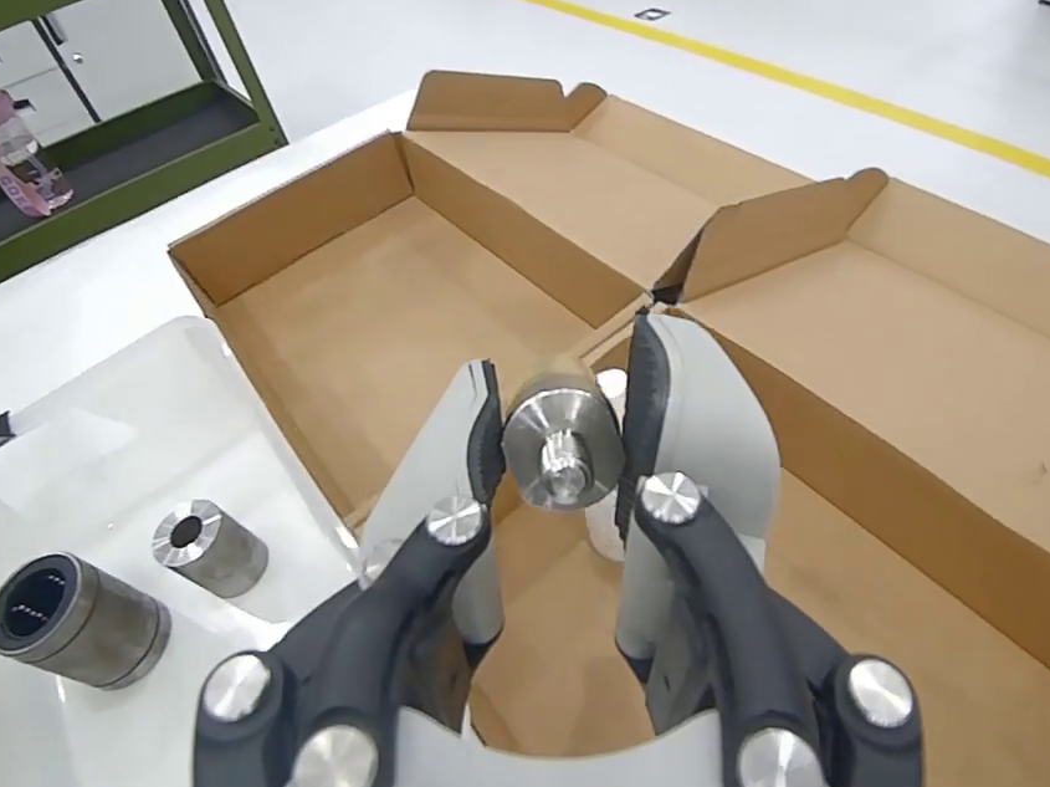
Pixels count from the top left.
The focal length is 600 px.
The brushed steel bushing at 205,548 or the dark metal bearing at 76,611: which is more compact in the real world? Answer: the brushed steel bushing
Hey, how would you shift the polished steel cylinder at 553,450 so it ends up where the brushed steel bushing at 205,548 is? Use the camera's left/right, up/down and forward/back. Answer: left: 0.189 meters, down: 0.080 meters, forward: 0.192 meters
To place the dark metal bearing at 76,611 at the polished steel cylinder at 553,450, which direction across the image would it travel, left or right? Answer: right
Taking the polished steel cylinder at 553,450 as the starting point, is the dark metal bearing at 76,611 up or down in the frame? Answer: down
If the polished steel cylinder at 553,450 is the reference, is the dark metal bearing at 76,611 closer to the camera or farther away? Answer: farther
